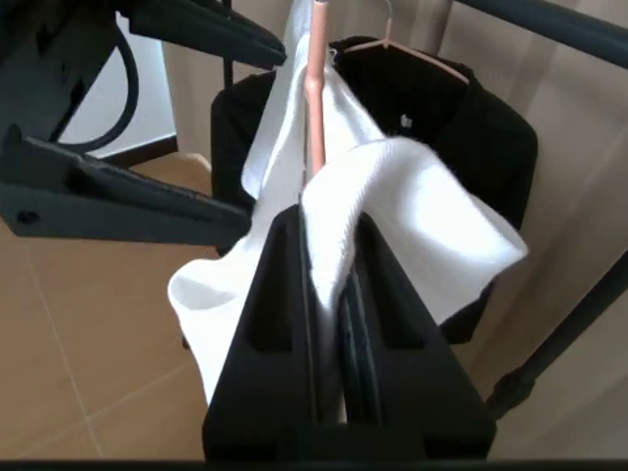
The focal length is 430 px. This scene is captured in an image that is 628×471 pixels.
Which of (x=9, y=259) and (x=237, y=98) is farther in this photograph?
(x=9, y=259)

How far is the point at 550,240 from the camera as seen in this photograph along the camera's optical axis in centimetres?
70.1

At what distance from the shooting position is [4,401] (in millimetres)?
1122

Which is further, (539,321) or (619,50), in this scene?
(539,321)

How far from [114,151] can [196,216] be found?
6.254 ft

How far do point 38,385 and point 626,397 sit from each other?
140.3 centimetres

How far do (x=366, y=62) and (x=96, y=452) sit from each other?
1145 mm

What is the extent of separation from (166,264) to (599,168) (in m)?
1.347

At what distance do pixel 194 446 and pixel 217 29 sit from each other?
1.145 meters

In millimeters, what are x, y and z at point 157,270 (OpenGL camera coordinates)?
(-578, -129, -1517)

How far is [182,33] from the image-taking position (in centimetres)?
22.2

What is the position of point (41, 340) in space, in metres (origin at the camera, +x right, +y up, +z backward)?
(-0.860, -0.332, -1.261)

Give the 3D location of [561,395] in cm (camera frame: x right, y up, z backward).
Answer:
(47.0, -30.4, -81.2)

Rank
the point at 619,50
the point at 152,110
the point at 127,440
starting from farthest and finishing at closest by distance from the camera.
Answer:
1. the point at 152,110
2. the point at 127,440
3. the point at 619,50

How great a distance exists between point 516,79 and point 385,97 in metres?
0.224

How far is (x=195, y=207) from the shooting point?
144 millimetres

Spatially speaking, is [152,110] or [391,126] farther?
[152,110]

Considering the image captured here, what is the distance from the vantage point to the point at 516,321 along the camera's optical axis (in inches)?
32.51

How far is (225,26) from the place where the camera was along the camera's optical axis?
0.738 feet

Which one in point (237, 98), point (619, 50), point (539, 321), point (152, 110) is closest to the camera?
point (619, 50)

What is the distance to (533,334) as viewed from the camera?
0.803 m

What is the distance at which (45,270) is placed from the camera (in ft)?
4.760

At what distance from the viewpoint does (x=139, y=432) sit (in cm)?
111.7
